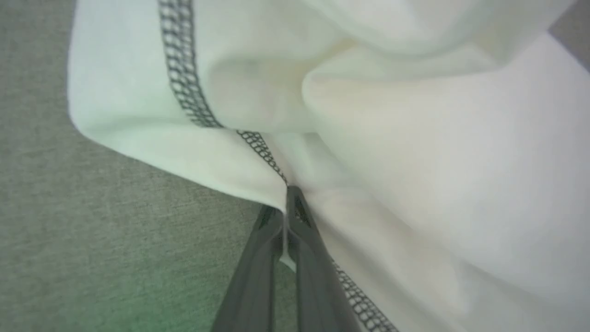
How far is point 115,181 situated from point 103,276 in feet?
0.113

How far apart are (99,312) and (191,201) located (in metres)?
0.048

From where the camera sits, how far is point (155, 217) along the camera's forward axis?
0.287 feet

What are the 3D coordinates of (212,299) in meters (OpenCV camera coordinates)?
(-0.030, 0.052, 0.084)

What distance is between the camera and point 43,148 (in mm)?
86

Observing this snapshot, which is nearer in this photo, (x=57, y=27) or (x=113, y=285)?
(x=113, y=285)

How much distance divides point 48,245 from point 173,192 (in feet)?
0.153

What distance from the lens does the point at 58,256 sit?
0.078 m

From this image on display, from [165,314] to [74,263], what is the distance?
3.8 centimetres

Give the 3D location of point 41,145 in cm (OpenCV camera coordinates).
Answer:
(-10.0, -0.6, 8.6)

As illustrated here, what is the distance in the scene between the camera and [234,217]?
92 millimetres

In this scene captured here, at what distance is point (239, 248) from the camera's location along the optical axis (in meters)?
0.090

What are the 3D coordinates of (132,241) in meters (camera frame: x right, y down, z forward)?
(-0.060, 0.030, 0.084)

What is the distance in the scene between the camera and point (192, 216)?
0.090 m

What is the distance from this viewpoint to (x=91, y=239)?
0.081 m

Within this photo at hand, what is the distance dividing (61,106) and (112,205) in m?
0.049

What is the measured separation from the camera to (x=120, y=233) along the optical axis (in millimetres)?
84

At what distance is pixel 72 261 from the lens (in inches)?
3.09

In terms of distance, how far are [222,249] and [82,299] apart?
0.165ft
